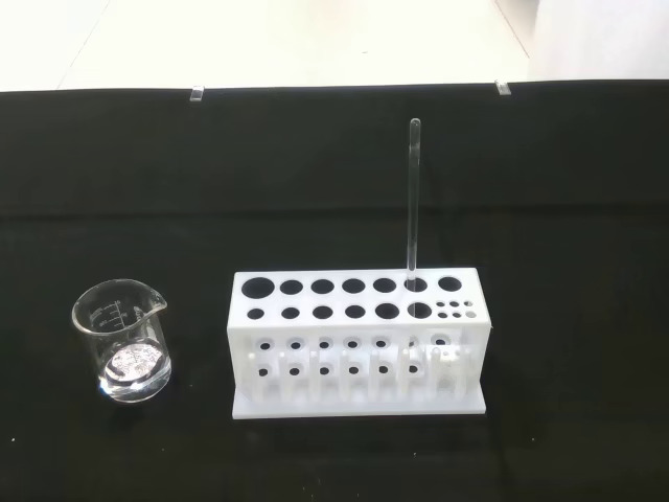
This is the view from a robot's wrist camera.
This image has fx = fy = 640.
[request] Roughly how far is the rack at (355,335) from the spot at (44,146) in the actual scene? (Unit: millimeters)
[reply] approx 618 millimeters
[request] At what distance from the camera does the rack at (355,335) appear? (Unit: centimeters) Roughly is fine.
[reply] I'd estimate 56 centimeters.
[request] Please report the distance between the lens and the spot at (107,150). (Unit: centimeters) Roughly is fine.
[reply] Depth: 92 centimeters.
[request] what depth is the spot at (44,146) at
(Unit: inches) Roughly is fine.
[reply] Maybe 37 inches.
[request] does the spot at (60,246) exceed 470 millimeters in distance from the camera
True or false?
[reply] true
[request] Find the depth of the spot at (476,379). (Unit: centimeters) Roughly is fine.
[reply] It's roughly 59 centimeters from the lens.
